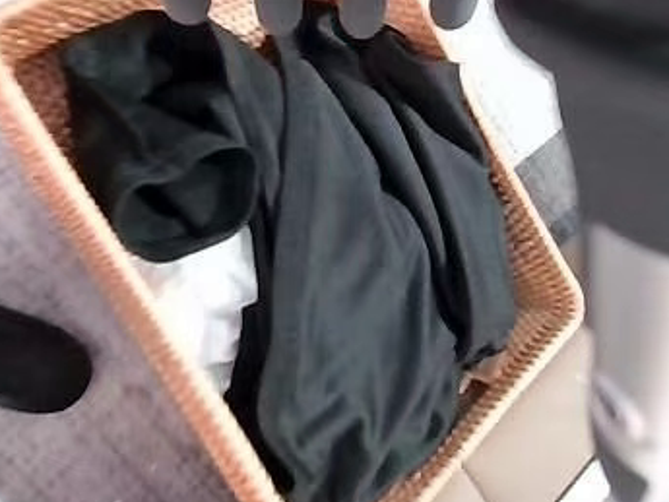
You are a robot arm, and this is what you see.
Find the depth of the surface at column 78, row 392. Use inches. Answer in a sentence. In this image, the depth of the surface at column 78, row 392 is roughly 20.1 inches.
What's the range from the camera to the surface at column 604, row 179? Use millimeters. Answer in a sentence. The range from the camera to the surface at column 604, row 179 is 64 millimeters.
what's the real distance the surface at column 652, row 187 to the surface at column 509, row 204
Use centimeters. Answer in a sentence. A string stretched from the surface at column 652, row 187 to the surface at column 509, row 204 would measure 40.5 centimeters.
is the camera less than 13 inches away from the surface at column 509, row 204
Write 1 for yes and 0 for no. 0
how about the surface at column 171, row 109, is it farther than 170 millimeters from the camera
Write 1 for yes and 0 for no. 1
